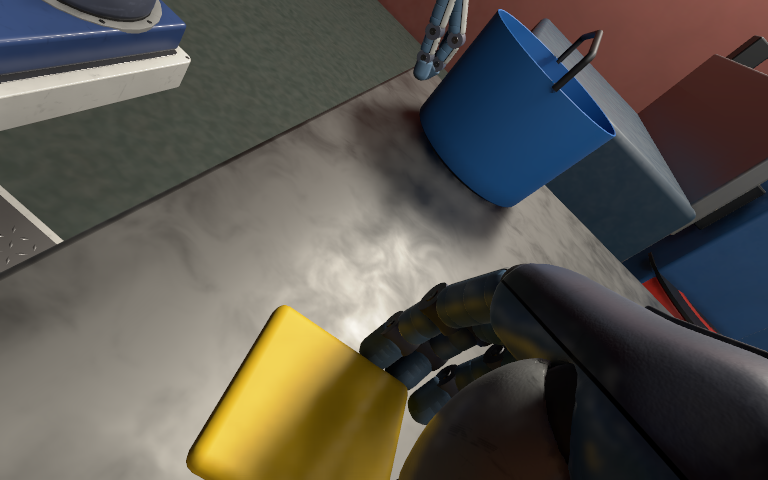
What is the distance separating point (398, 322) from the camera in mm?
160

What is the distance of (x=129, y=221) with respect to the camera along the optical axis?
14.16 inches

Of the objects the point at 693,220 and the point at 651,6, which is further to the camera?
the point at 651,6

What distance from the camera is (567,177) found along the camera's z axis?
1395 millimetres

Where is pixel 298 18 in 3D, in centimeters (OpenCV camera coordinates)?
(-56.9, -147.4, 295.0)

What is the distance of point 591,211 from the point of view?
141.8cm

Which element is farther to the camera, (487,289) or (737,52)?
(737,52)

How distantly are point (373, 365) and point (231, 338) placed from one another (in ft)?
0.750

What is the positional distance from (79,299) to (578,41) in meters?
0.963

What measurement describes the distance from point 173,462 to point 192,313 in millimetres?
108

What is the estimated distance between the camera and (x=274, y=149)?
53.4 centimetres

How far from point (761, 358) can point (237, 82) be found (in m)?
2.289

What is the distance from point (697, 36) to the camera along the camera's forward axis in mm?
3684

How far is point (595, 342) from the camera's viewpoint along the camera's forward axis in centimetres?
7.5

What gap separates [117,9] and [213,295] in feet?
1.071

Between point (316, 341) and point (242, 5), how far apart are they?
2.893m

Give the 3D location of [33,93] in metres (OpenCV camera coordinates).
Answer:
(-0.323, -0.135, 0.408)

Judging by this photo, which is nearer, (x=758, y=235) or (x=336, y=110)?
(x=336, y=110)

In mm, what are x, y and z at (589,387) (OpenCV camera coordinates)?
(32, 23, 68)

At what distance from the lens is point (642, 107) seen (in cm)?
405.2

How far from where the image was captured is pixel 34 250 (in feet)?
3.107

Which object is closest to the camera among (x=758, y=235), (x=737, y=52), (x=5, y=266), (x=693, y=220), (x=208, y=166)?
(x=5, y=266)

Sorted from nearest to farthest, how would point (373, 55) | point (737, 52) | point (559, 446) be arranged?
point (559, 446) < point (737, 52) < point (373, 55)
